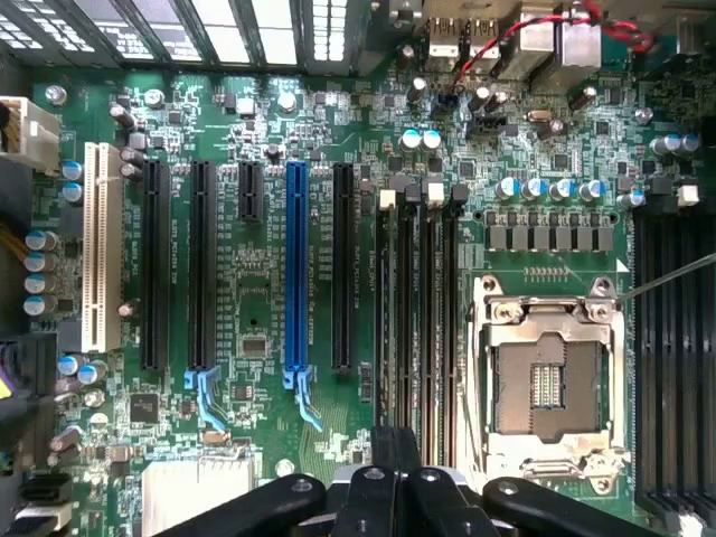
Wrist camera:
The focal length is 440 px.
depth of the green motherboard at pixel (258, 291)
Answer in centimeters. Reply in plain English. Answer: The green motherboard at pixel (258, 291) is at a depth of 19.8 centimeters.
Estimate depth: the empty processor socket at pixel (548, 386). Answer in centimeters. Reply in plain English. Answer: Measured from the camera, the empty processor socket at pixel (548, 386) is 20.4 centimeters away.
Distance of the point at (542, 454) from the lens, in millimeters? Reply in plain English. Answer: The estimated depth of the point at (542, 454) from the camera is 201 millimeters.
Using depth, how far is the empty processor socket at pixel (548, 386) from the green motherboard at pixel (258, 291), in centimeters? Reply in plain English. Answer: As the crow flies, the empty processor socket at pixel (548, 386) to the green motherboard at pixel (258, 291) is 14.1 centimeters.
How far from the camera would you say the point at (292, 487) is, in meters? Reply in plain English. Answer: The point at (292, 487) lies at roughly 0.100 meters from the camera.
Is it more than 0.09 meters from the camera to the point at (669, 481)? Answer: yes
